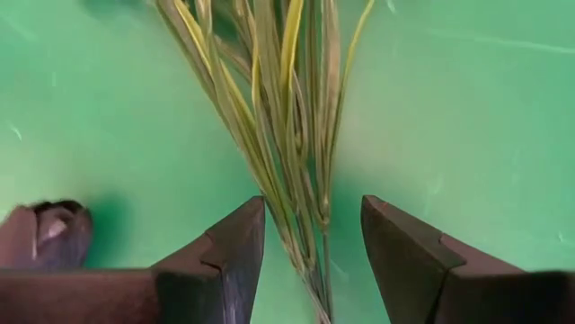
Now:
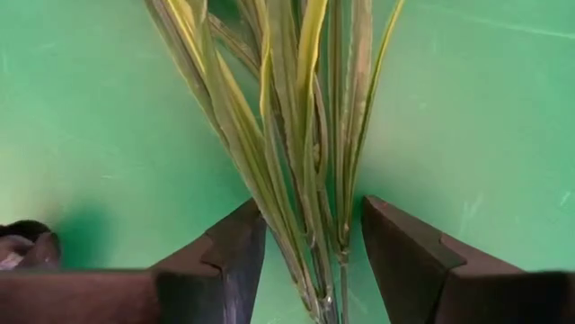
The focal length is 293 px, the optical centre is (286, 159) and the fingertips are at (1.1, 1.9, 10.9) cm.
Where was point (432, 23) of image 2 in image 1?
[395, 37]
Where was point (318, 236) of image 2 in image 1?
[302, 206]
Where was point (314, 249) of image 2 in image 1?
[299, 217]
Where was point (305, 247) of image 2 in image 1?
[291, 214]
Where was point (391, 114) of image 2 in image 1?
[363, 113]
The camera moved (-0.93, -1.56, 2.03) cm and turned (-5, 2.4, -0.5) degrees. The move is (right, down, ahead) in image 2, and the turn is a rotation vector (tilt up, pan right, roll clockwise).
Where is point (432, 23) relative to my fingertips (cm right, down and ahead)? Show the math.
Same point in image 1: (395, 37)
Lens distortion: small
With the camera's turn undone = (395, 37) rotated by (5, -2.4, 0.5) degrees = (387, 9)
Shift in x = 387 − 432 = -45 px
Pixels from centre = 387 − 286 = 101 px
Depth = (focal length × move right − pixels from centre × move ahead) / shift = (293 × (-0.93) − 101 × 2.03) / (-45) = (-272.49 − 205.03) / (-45) = -477.52 / (-45) = 10.6 cm
Right of the camera = (x − centre x) × depth / focal length = (432 − 286) × 10.6 / 293 = 5.3 cm
Down from the camera = (y − centre y) × depth / focal length = (23 − 159) × 10.6 / 293 = -4.9 cm
Offset = (right, down, depth) − fingertips = (5.3, -4.9, 10.6) − (1.1, 1.9, 10.9) = (4.2, -6.8, -0.3) cm
Between the fingers? no
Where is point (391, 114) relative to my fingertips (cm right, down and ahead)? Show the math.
Same point in image 1: (363, 113)
Lens distortion: small
With the camera's turn undone = (363, 113) rotated by (5, -2.4, 0.5) degrees = (352, 88)
Shift in x = 352 − 391 = -39 px
Pixels from centre = 352 − 286 = 66 px
Depth = (focal length × move right − pixels from centre × move ahead) / shift = (293 × (-0.93) − 66 × 2.03) / (-39) = (-272.49 − 133.98) / (-39) = -406.47 / (-39) = 10.4 cm
Right of the camera = (x − centre x) × depth / focal length = (391 − 286) × 10.4 / 293 = 3.7 cm
Down from the camera = (y − centre y) × depth / focal length = (114 − 159) × 10.4 / 293 = -1.6 cm
Offset = (right, down, depth) − fingertips = (3.7, -1.6, 10.4) − (1.1, 1.9, 10.9) = (2.6, -3.5, -0.5) cm
Between the fingers? no
